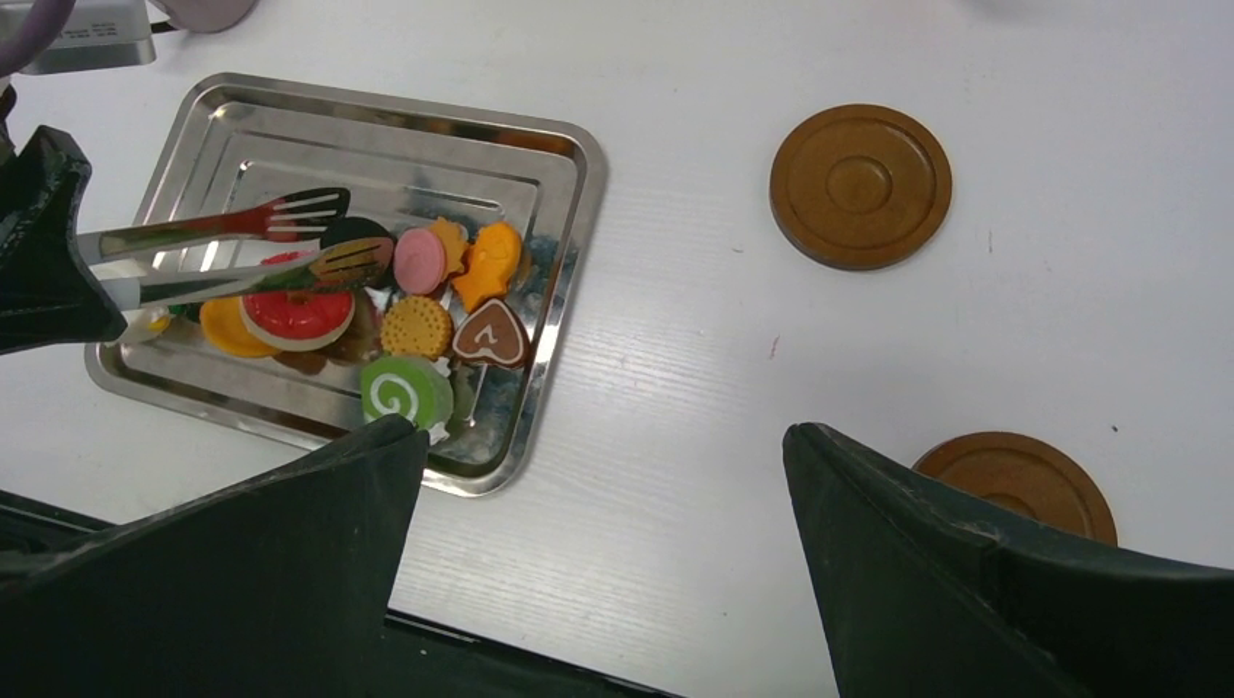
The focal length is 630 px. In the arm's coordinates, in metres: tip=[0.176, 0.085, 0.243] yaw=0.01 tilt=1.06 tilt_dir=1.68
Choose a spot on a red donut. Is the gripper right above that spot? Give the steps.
Red donut: pixel (297, 320)
Going straight down, the gripper lands at: (671, 446)
Offset right in the picture ≈ -0.234 m
Offset up in the picture ≈ 0.077 m
Picture right, in the arm's axes = (cos(yaw), sin(yaw)) = (cos(0.01), sin(0.01)) = (1.000, 0.010)
Picture up, in the arm's axes = (-sin(yaw), cos(yaw)) = (-0.010, 1.000)
Move = offset right × picture right + offset up × picture up = -0.234 × (1.000, 0.010) + 0.077 × (-0.010, 1.000) = (-0.235, 0.075) m
New position = tip + move = (0.176, 0.085) + (-0.235, 0.075) = (-0.059, 0.160) m
Distance to move = √((-0.235)² + 0.075²) = 0.247 m
Lined up (within 0.02 m)? 0.247 ≥ 0.02, so no
